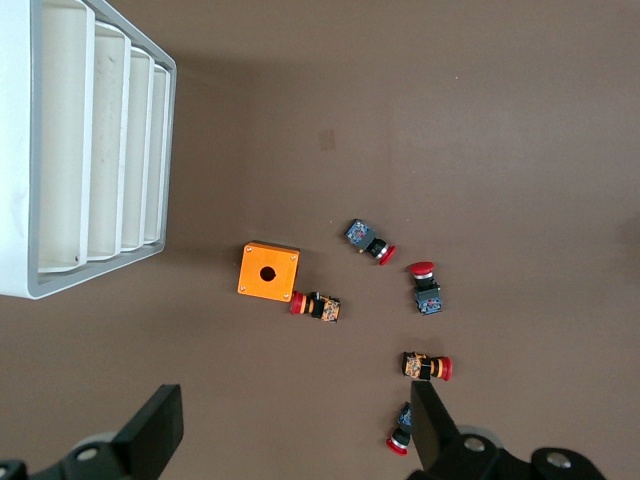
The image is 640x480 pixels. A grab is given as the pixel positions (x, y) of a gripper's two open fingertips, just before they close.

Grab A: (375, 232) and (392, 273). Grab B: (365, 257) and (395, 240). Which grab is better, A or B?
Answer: B

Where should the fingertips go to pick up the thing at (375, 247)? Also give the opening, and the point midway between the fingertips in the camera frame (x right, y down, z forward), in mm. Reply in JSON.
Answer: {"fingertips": [[358, 255], [380, 227]], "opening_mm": 54, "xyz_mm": [72, -4, 604]}

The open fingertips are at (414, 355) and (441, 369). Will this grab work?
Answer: No

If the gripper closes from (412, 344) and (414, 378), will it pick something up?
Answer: Yes

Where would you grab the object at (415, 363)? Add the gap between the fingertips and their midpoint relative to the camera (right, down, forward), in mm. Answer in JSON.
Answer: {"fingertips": [[426, 377], [430, 347]], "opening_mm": 53, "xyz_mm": [172, 194, 633]}

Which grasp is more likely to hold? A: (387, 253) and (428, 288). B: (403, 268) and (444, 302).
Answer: B

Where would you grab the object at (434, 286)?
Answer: [[407, 290], [443, 283]]

